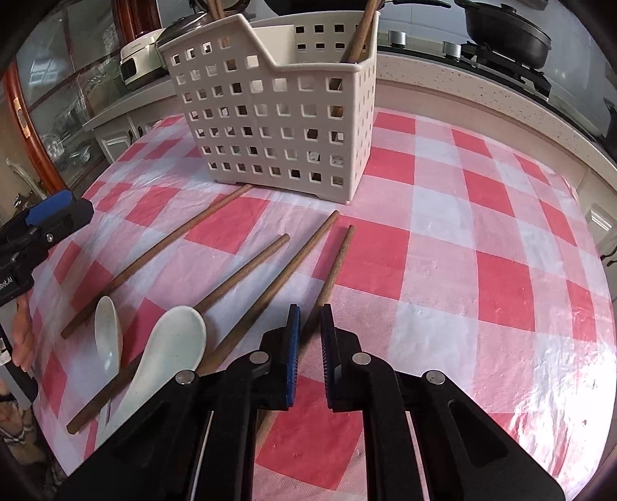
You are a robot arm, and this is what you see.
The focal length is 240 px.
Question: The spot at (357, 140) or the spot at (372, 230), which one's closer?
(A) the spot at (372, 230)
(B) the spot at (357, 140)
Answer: B

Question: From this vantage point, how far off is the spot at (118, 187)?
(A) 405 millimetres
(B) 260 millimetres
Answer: B

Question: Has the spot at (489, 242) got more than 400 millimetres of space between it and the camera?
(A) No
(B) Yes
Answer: A

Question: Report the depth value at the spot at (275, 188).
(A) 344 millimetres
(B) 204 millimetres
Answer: B

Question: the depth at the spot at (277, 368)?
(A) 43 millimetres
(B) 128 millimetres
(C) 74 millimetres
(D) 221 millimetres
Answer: C

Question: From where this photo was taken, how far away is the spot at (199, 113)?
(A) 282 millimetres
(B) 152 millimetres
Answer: B

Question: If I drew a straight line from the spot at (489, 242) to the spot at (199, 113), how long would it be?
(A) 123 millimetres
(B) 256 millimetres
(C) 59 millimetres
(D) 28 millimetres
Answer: B

